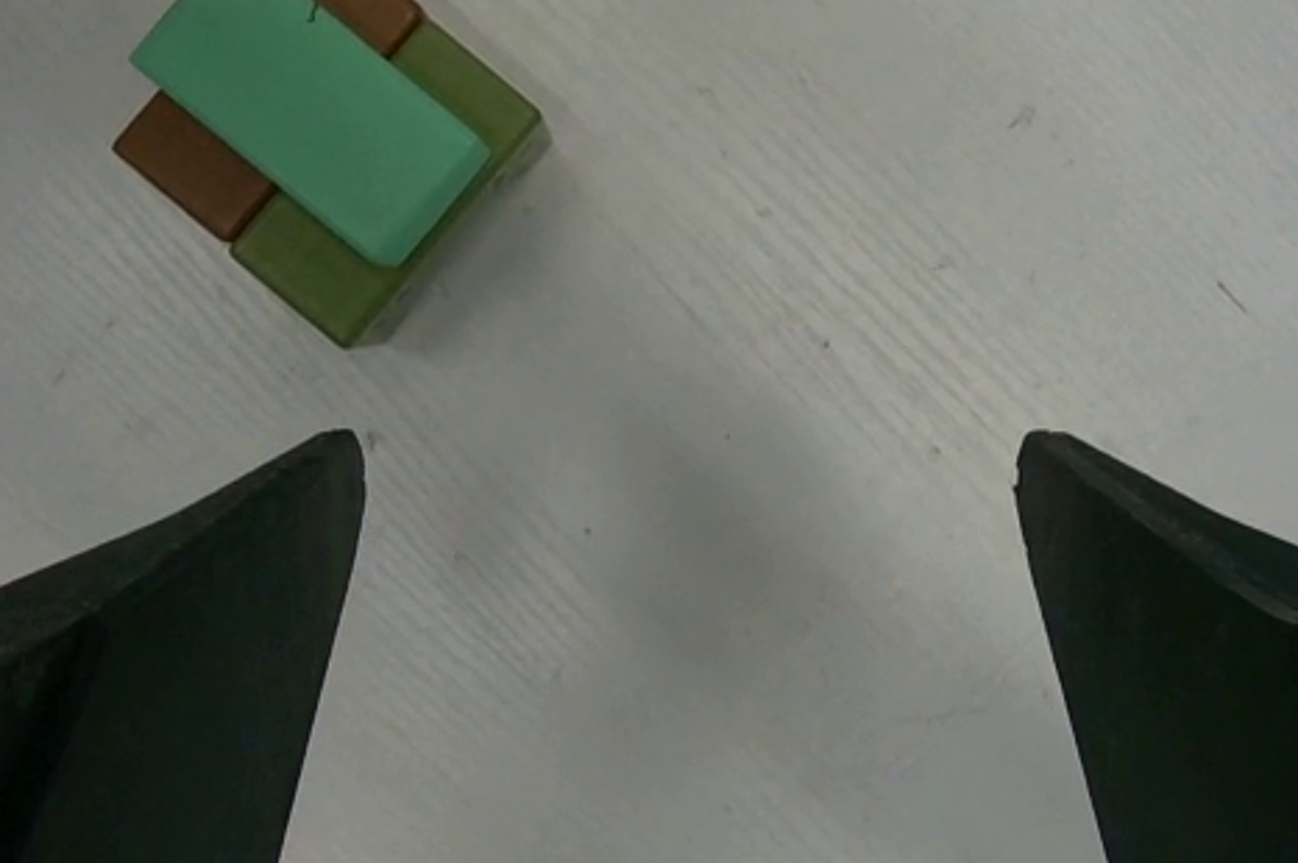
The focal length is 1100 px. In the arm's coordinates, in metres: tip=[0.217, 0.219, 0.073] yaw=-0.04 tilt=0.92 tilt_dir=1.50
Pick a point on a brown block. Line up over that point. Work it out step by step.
Brown block: pixel (168, 146)
Going straight down, the gripper lands at: (681, 402)
Offset right in the image ≈ -0.098 m
Offset up in the image ≈ 0.049 m
Image right, in the arm's axes = (cos(yaw), sin(yaw)) = (cos(-0.04), sin(-0.04)) = (0.999, -0.040)
Image up, in the arm's axes = (-sin(yaw), cos(yaw)) = (0.040, 0.999)
Move = offset right * image right + offset up * image up = -0.098 * (0.999, -0.040) + 0.049 * (0.040, 0.999) = (-0.096, 0.053) m
New position = tip + move = (0.217, 0.219) + (-0.096, 0.053) = (0.121, 0.272) m
Length of the move = sqrt((-0.096)^2 + 0.053^2) = 0.110 m
Lined up already (within 0.02 m)? 0.110 >= 0.02, so no
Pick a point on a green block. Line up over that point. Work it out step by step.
Green block: pixel (310, 104)
Going straight down, the gripper lands at: (681, 402)
Offset right in the image ≈ -0.067 m
Offset up in the image ≈ 0.055 m
Image right, in the arm's axes = (cos(yaw), sin(yaw)) = (cos(-0.04), sin(-0.04)) = (0.999, -0.040)
Image up, in the arm's axes = (-sin(yaw), cos(yaw)) = (0.040, 0.999)
Move = offset right * image right + offset up * image up = -0.067 * (0.999, -0.040) + 0.055 * (0.040, 0.999) = (-0.065, 0.058) m
New position = tip + move = (0.217, 0.219) + (-0.065, 0.058) = (0.152, 0.277) m
Length of the move = sqrt((-0.065)^2 + 0.058^2) = 0.087 m
Lined up already (within 0.02 m)? 0.087 >= 0.02, so no
